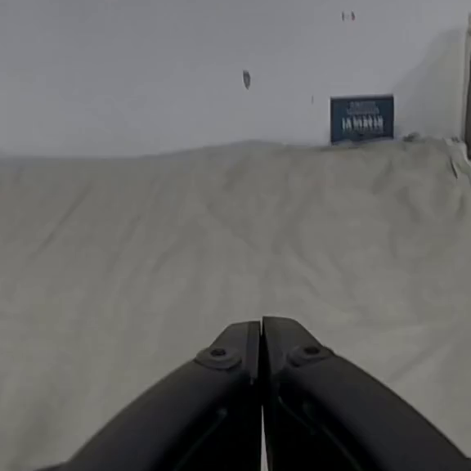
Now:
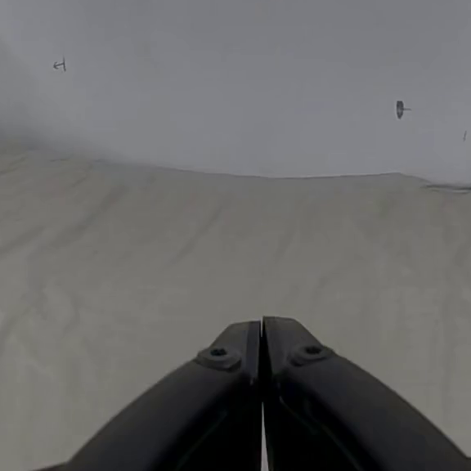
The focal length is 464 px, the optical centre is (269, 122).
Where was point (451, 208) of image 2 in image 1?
[295, 173]
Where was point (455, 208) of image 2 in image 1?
[300, 172]
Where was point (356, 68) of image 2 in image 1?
[201, 44]
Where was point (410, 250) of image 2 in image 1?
[246, 220]
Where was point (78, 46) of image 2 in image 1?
out of view
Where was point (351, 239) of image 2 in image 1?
[193, 214]
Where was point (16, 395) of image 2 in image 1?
out of view
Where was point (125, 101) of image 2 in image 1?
out of view
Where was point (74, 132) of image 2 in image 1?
out of view
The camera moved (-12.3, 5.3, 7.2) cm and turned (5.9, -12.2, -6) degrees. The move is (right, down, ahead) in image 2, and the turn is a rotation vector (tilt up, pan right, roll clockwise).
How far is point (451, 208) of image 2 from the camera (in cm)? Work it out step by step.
In image 1: (295, 173)
Lens distortion: too large to triangulate
Depth by eye ≈ 90.0 cm
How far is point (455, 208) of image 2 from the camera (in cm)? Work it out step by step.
In image 1: (300, 172)
Lens distortion: too large to triangulate
Depth by eye ≈ 90.0 cm
